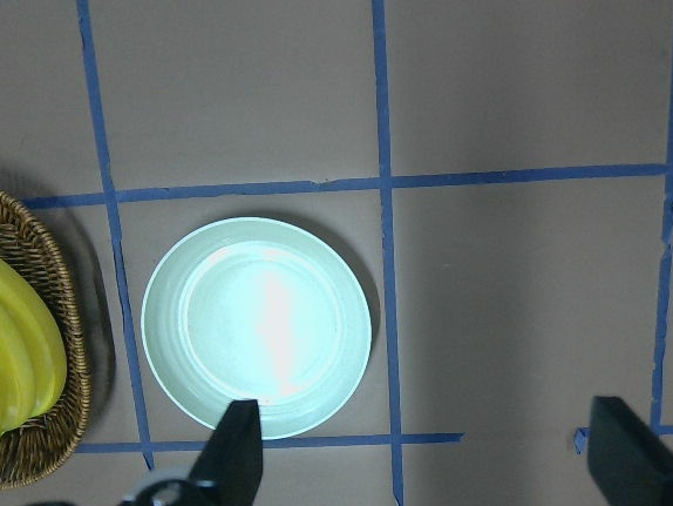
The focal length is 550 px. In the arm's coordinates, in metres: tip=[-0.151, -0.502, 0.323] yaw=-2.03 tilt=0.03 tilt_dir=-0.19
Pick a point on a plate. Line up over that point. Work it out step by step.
Plate: pixel (256, 314)
Where the gripper would land: (408, 257)
Error right in the image ≈ -0.133 m
Error up in the image ≈ -0.048 m
Image right, in the arm's axes = (cos(yaw), sin(yaw)) = (cos(-2.03), sin(-2.03)) = (-0.443, -0.896)
Image up, in the arm's axes = (-sin(yaw), cos(yaw)) = (0.896, -0.443)
Move = error right × image right + error up × image up = -0.133 × (-0.443, -0.896) + (-0.048) × (0.896, -0.443) = (0.016, 0.140) m
Target = tip + move = (-0.151, -0.502) + (0.016, 0.140) = (-0.135, -0.362) m
Length of the move = √(0.016² + 0.140²) = 0.141 m
Lined up before the move (within 0.02 m)? 0.141 ≥ 0.02, so no
